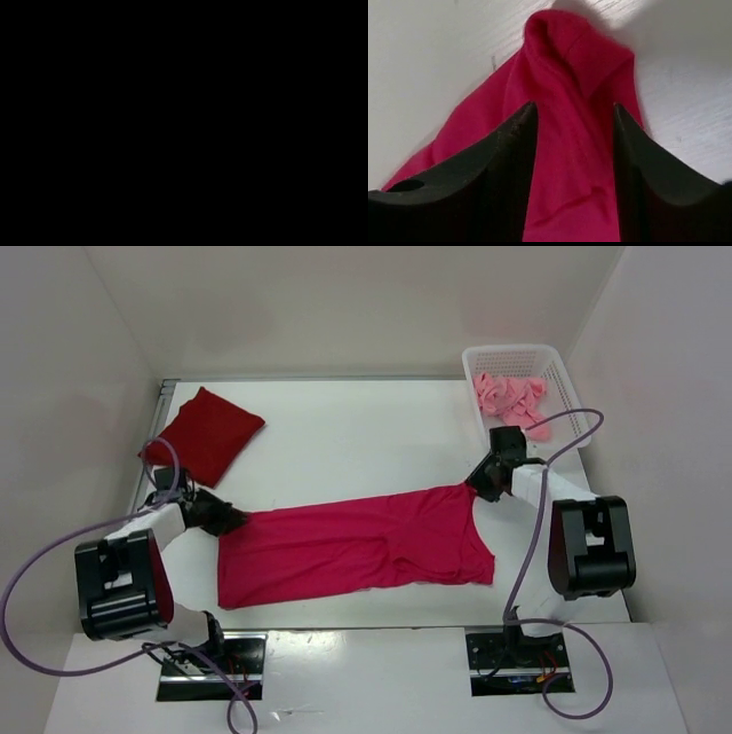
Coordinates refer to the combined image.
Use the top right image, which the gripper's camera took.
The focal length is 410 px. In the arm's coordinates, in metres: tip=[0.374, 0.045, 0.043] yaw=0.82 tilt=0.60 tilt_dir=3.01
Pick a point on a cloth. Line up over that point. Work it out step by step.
Cloth: pixel (575, 54)
Spot straight below the gripper: (595, 88)
Gap right in the picture ≈ -0.009 m
Gap up in the picture ≈ 0.014 m
Picture right, in the arm's axes = (cos(yaw), sin(yaw)) = (cos(0.82), sin(0.82)) = (0.682, 0.731)
Picture up, in the arm's axes = (-sin(yaw), cos(yaw)) = (-0.731, 0.682)
Move = gap right · picture right + gap up · picture up = -0.009 · (0.682, 0.731) + 0.014 · (-0.731, 0.682) = (-0.016, 0.003) m
Target = tip + move = (0.374, 0.045) + (-0.016, 0.003) = (0.358, 0.048) m
Distance to move = √((-0.016)² + 0.003²) = 0.016 m
Already lined up (within 0.02 m)? 0.016 < 0.02, so yes
